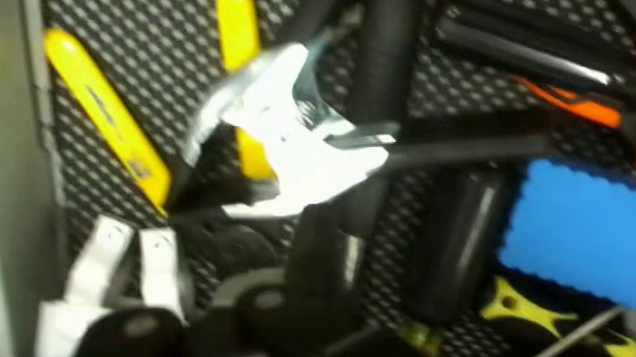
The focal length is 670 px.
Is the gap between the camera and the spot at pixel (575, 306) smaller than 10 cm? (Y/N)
N
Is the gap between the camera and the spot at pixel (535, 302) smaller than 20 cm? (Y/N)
N
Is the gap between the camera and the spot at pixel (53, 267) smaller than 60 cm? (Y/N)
Y
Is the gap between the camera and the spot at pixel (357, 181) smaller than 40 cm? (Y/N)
Y
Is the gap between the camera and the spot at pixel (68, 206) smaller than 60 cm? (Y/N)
Y
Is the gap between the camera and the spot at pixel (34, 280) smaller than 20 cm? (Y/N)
N
